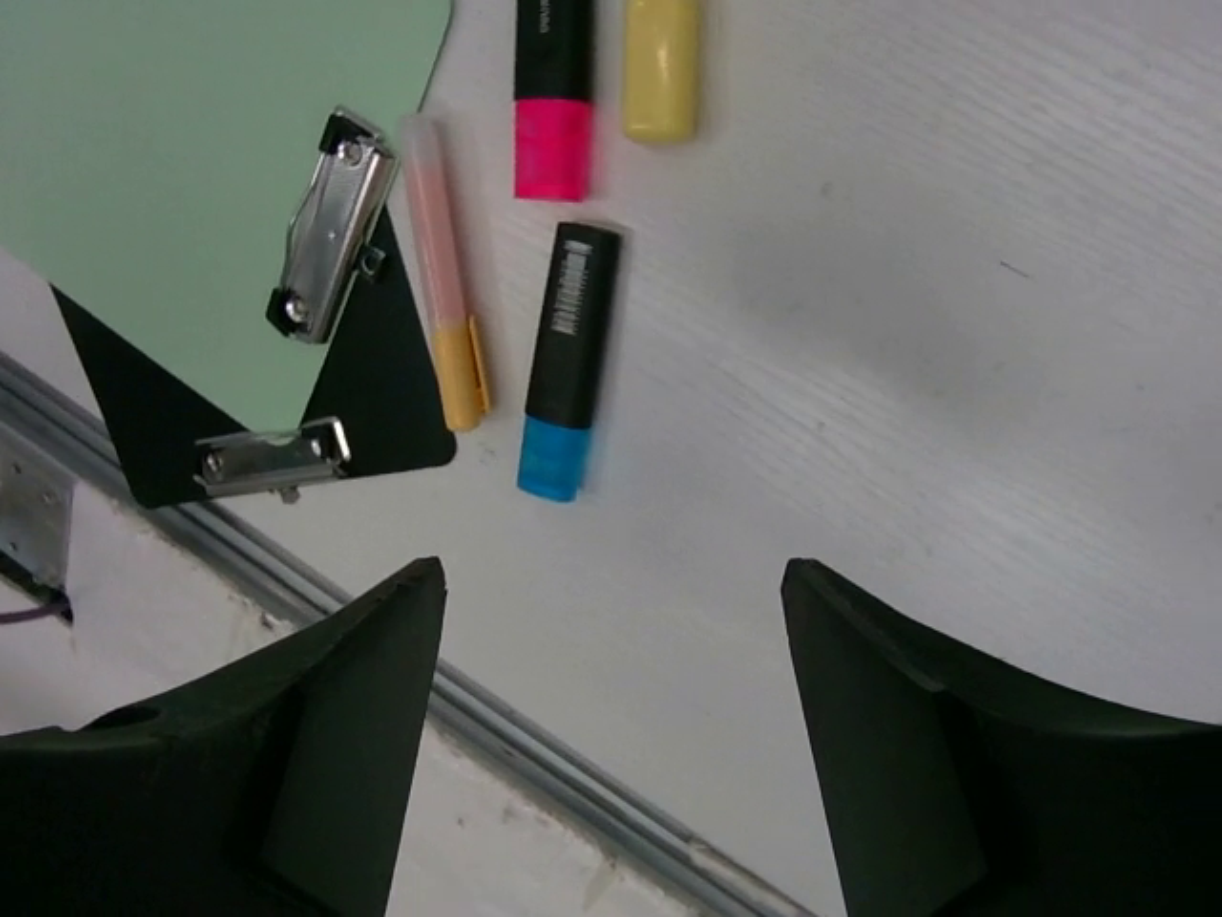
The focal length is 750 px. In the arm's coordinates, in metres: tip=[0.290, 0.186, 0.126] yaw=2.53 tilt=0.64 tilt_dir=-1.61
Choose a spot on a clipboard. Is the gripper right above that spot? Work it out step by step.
Clipboard: pixel (197, 211)
Going straight down, the gripper lands at: (757, 418)
Offset right in the image ~ -0.247 m
Offset up in the image ~ 0.075 m
Image right, in the arm's axes = (cos(yaw), sin(yaw)) = (cos(2.53), sin(2.53)) = (-0.819, 0.574)
Image up, in the arm's axes = (-sin(yaw), cos(yaw)) = (-0.574, -0.819)
Move = offset right * image right + offset up * image up = -0.247 * (-0.819, 0.574) + 0.075 * (-0.574, -0.819) = (0.159, -0.203) m
New position = tip + move = (0.290, 0.186) + (0.159, -0.203) = (0.449, -0.017) m
Distance to move = sqrt(0.159**2 + (-0.203)**2) = 0.258 m
Lined up (within 0.02 m)? 0.258 >= 0.02, so no
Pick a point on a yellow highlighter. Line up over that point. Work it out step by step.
Yellow highlighter: pixel (659, 27)
Going straight down, the gripper lands at: (757, 418)
Offset right in the image ~ -0.031 m
Offset up in the image ~ 0.124 m
Image right, in the arm's axes = (cos(yaw), sin(yaw)) = (cos(2.53), sin(2.53)) = (-0.819, 0.574)
Image up, in the arm's axes = (-sin(yaw), cos(yaw)) = (-0.574, -0.819)
Move = offset right * image right + offset up * image up = -0.031 * (-0.819, 0.574) + 0.124 * (-0.574, -0.819) = (-0.046, -0.119) m
New position = tip + move = (0.290, 0.186) + (-0.046, -0.119) = (0.244, 0.067) m
Distance to move = sqrt((-0.046)**2 + (-0.119)**2) = 0.128 m
Lined up to begin with (within 0.02 m)? 0.128 >= 0.02, so no
